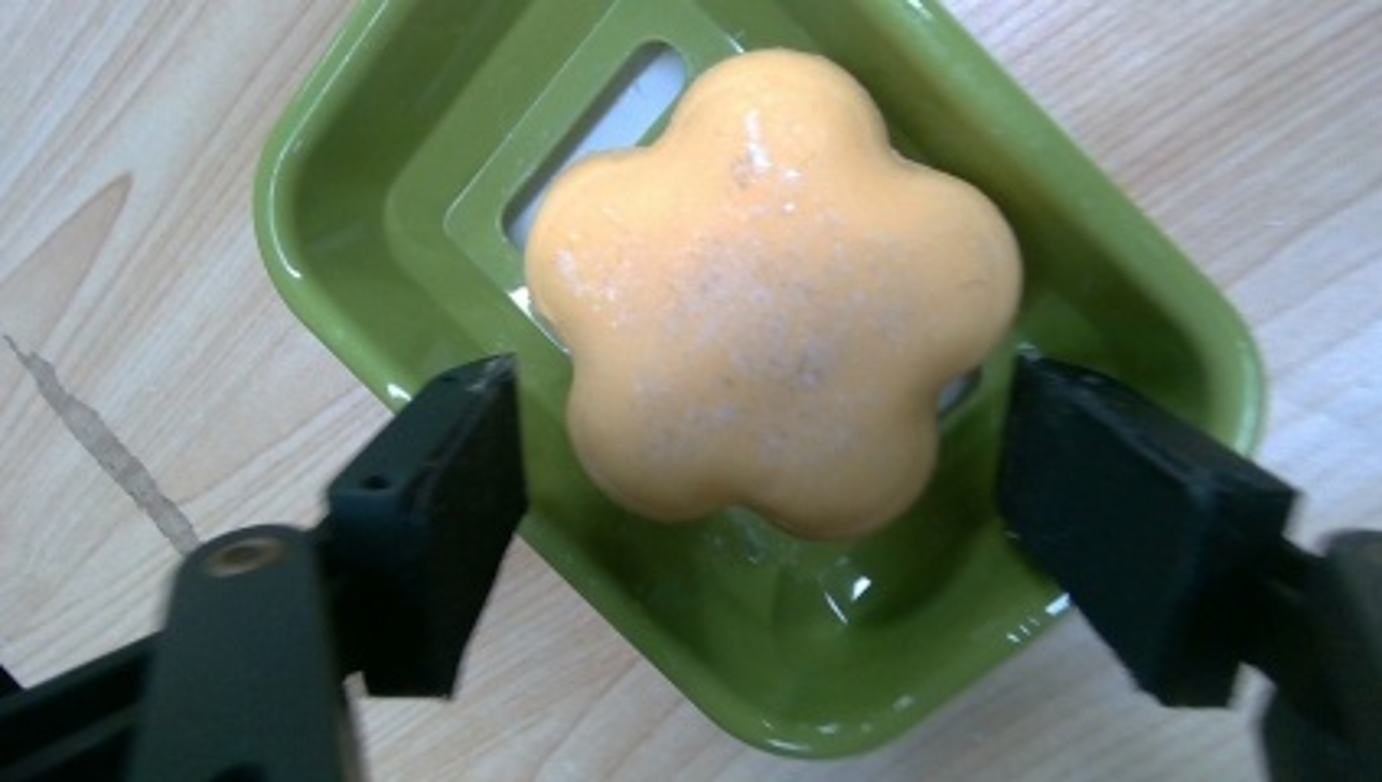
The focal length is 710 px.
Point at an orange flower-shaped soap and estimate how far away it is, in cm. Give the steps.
Pixel: (774, 294)
Edges: (590, 159), (934, 469)
Apparent size = √((934 - 590)² + (469 - 159)²) = 463 px
Physical size ≈ 5.4 cm
Depth = focal length × physical size / apparent size = 710 × 5.4 / 463 = 8.3 cm
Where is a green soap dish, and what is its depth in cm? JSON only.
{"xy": [1126, 311], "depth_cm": 9.0}
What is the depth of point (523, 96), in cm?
12.3
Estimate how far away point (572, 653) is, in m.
0.154
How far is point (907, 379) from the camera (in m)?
0.090
